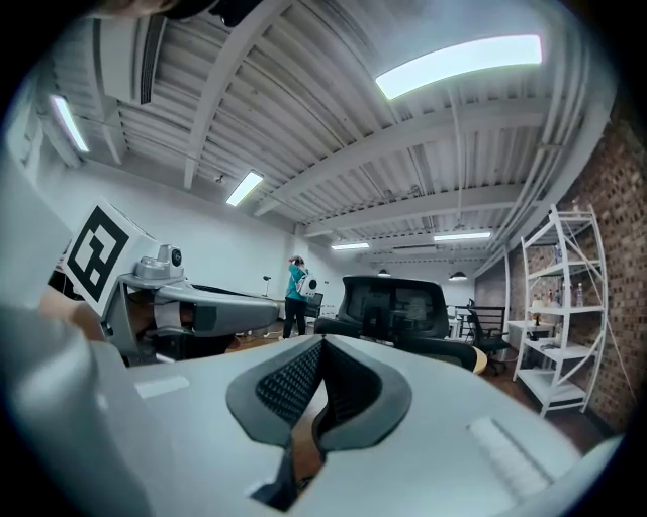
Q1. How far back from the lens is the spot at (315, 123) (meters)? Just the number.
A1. 1.525

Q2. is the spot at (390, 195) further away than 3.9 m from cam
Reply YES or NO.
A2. NO

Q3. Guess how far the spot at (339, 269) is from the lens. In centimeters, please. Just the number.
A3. 542.7

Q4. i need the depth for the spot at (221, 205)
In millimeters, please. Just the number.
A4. 2945

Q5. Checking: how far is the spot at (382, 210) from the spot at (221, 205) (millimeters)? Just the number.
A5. 3540

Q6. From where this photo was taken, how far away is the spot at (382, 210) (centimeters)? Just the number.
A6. 303.6

